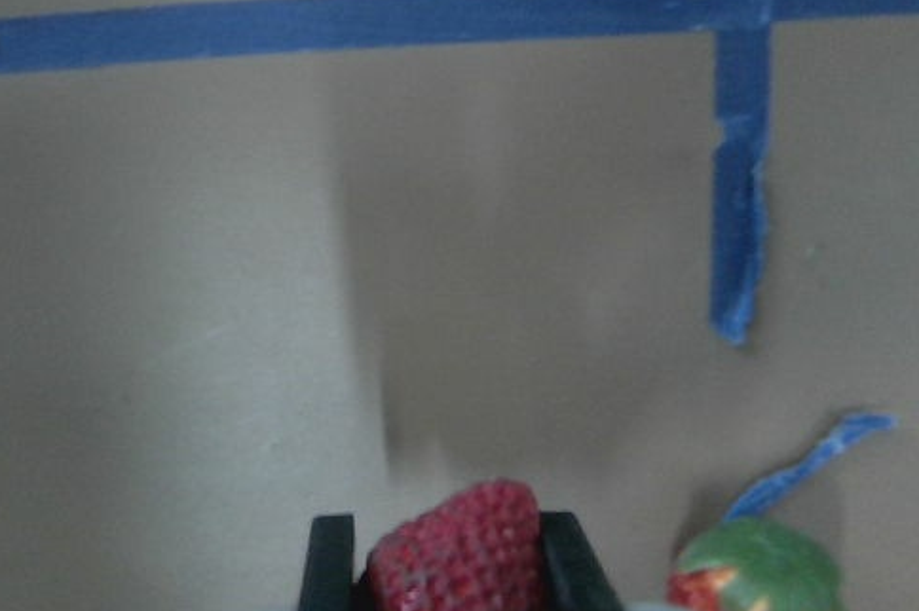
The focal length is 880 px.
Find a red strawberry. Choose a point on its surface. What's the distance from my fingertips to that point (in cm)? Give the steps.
Where the fingertips would meet: pixel (443, 569), depth ≈ 16.0 cm
Red strawberry: pixel (456, 575), depth ≈ 13.1 cm
Forward = object depth − fingertip depth = 13.1 − 16.0 = -2.9 cm
Right of the fingertips ≈ 0.0 cm
Down from the fingertips ≈ -1.0 cm
Distance = √(forward² + right² + down²) = √((-2.9)² + 0.0² + (-1.0)²) = 3.1 cm
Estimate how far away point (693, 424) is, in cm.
17.1
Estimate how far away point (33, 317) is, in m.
0.17
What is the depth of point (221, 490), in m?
0.18
